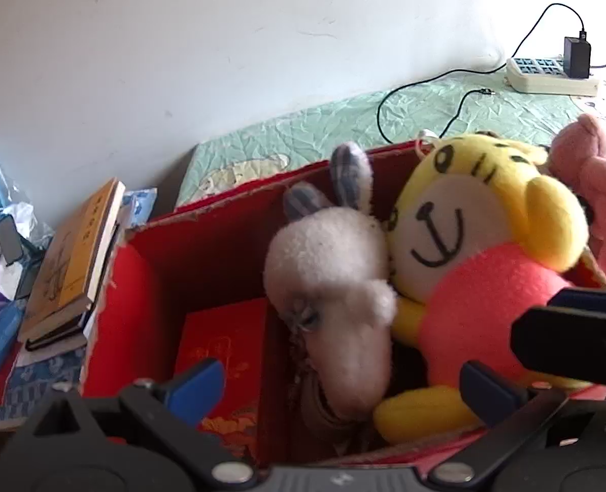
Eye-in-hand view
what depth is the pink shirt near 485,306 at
About 15.6 cm.

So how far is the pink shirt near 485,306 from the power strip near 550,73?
About 53.8 cm.

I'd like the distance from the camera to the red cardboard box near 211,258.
About 29.9 cm.

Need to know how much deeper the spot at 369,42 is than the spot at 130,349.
About 30.9 cm.

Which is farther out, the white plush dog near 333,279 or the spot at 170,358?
The spot at 170,358.

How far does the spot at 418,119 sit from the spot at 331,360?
About 43.0 cm.

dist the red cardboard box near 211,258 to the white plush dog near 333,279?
About 13.7 cm.

